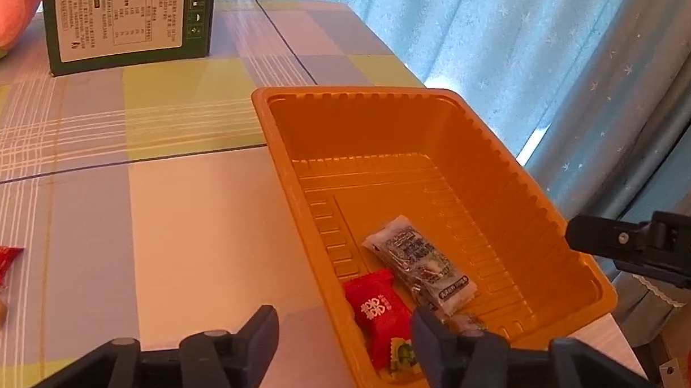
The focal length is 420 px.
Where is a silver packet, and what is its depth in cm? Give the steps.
Position in the image: (417, 262)
Edges: (381, 229), (462, 306)
Apparent span = √((462 − 381)² + (306 − 229)²) = 112 px
Actual span ≈ 8.6 cm
Distance = focal length × actual span ÷ apparent span = 420 × 8.6 ÷ 112 = 32.2 cm
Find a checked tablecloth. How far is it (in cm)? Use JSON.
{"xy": [74, 206], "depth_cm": 29.5}
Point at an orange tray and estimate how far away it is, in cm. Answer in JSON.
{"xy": [477, 149], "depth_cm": 38.8}
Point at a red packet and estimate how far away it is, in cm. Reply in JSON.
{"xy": [378, 310], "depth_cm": 27.1}
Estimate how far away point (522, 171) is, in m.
0.352
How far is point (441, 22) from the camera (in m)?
0.797
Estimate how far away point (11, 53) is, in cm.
41.2
